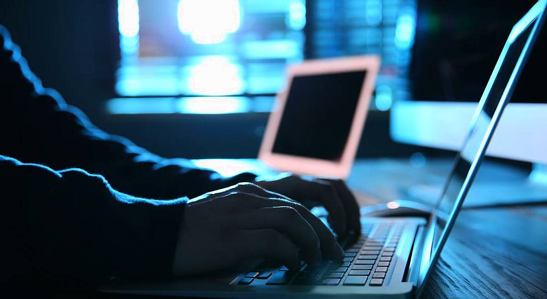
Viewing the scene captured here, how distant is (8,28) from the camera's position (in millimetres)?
2912

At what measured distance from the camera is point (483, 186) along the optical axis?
3.87ft

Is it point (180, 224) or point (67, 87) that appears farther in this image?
point (67, 87)

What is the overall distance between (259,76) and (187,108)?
0.52 metres

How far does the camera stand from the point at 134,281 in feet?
1.42

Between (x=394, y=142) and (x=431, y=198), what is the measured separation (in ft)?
6.39

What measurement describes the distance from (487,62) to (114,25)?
2568 mm

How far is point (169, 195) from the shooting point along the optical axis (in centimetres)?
82

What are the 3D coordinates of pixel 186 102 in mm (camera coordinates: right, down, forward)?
(-569, -308, 3186)

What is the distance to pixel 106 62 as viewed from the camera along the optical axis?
10.1 ft

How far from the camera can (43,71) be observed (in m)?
3.02

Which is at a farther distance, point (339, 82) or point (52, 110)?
point (339, 82)

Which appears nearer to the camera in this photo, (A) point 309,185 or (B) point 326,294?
(B) point 326,294

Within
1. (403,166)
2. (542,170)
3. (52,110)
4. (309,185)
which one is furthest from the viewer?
(403,166)

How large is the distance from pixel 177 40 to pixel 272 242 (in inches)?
115

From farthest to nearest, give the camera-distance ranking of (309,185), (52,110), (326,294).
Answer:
(52,110)
(309,185)
(326,294)

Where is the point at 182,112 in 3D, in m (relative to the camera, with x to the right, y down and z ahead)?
(-0.54, -0.22, 2.90)

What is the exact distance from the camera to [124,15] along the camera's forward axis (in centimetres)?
312

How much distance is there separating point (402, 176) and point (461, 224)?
26.7 inches

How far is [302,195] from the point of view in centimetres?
74

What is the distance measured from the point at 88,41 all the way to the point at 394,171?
7.43 feet

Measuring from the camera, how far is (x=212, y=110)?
2.98 meters

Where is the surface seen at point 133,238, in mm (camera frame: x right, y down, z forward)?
(-123, 78, 425)
